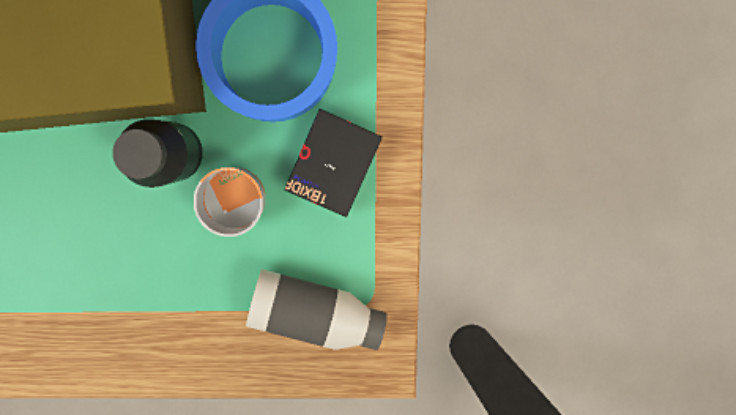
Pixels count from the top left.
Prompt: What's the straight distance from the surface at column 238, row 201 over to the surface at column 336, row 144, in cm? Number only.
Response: 8.8

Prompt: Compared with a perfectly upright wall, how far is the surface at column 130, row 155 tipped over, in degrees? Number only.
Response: 90

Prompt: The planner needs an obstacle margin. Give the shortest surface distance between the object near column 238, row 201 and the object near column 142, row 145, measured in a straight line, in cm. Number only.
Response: 1.1

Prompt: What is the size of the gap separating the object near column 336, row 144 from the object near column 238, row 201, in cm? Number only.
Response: 1.6

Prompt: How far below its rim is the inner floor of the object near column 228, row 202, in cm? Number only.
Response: 3.0

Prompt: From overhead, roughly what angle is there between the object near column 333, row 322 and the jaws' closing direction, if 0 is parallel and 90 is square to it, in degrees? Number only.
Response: 15

